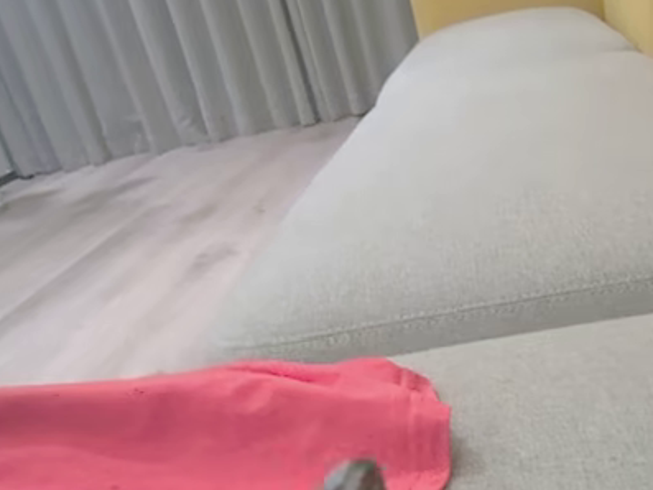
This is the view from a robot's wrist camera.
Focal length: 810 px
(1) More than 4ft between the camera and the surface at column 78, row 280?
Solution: yes
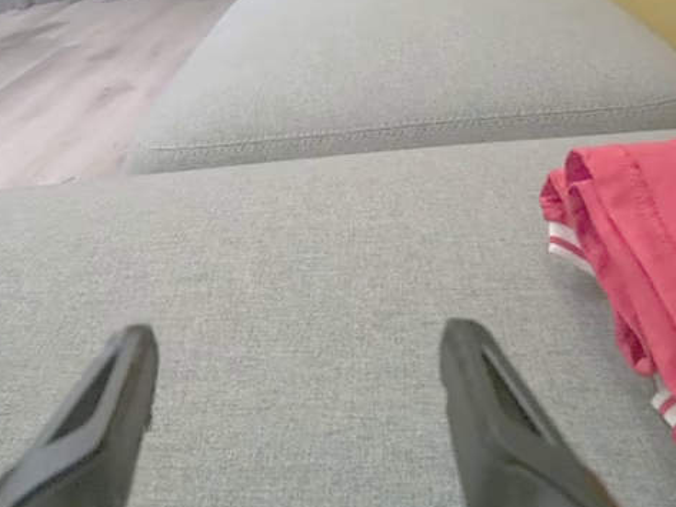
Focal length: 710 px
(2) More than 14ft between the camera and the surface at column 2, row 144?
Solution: no
